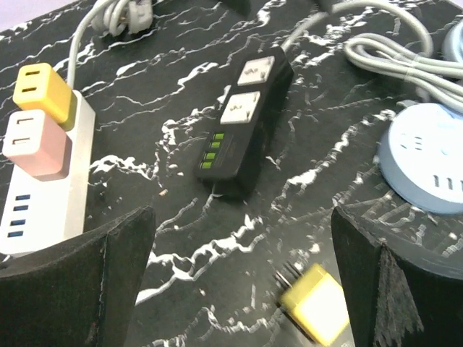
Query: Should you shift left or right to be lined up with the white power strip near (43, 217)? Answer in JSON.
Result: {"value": "left"}
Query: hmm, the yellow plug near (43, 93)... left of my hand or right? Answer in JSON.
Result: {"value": "left"}
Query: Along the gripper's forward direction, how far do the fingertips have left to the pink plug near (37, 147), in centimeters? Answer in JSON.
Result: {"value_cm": 8.0}
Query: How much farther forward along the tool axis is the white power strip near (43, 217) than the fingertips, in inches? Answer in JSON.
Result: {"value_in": 2.1}
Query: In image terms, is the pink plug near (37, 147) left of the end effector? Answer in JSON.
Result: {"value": true}
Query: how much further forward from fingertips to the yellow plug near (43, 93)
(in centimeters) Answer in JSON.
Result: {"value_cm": 12.8}
